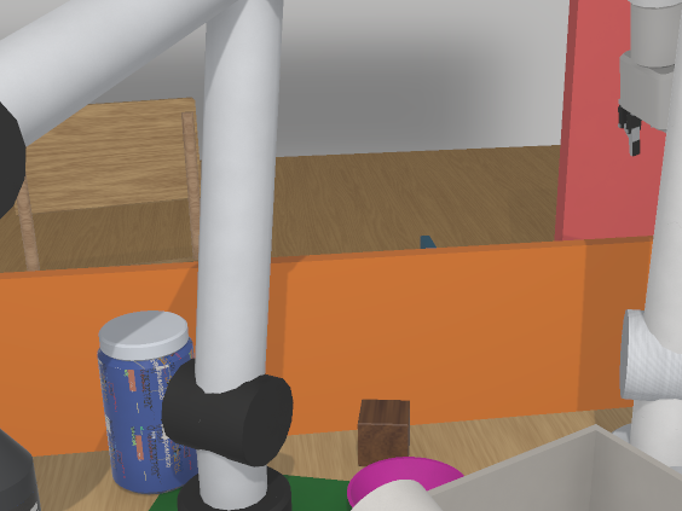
[request] Estimate the camera's range to the point at (247, 510). Use a full sentence.
[reply] The point at (247, 510) is at a depth of 73.8 centimeters.
[request] Depth check: which is nearer the camera, the jar located at (137, 398) or the point at (312, 278)? Use a full sentence.
[reply] Of the jar located at (137, 398) and the point at (312, 278), the camera is closer to the jar located at (137, 398).
[request] Camera distance of the block located at (382, 430)? Use a full sentence.
[reply] The block located at (382, 430) is at a depth of 83.8 centimeters.
[request] I'd like the distance from the camera to the point at (607, 267). Use a full sentence.
[reply] Seen from the camera, the point at (607, 267) lies at a depth of 109.4 centimeters.
[request] i need the depth for the point at (521, 292)
Use a full sentence.
[reply] The image puts the point at (521, 292) at a depth of 109.3 centimeters.
[request] What's the distance from my viewpoint to the point at (165, 363)? Use a full sentence.
[reply] The camera is separated from the point at (165, 363) by 78.0 centimeters.
